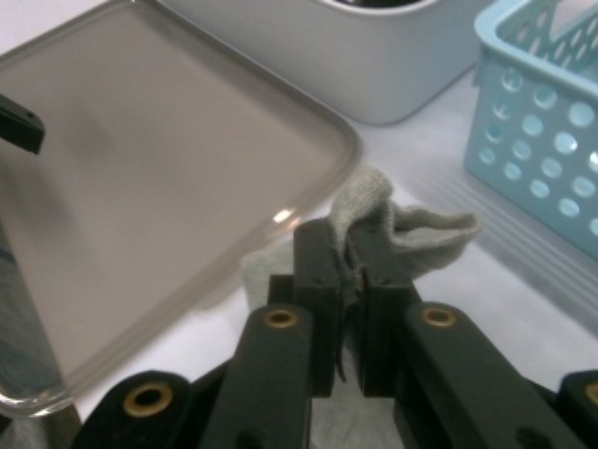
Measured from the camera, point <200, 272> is 8.4 in away.
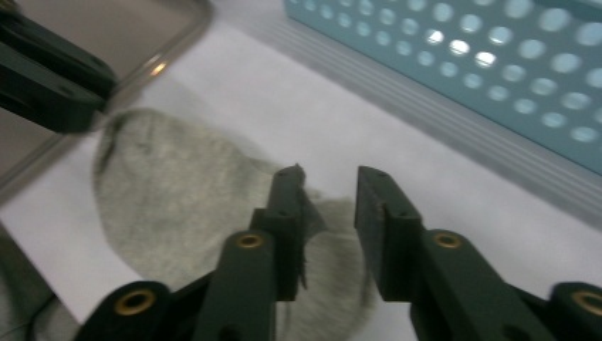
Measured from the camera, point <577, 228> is 6.2 in away.
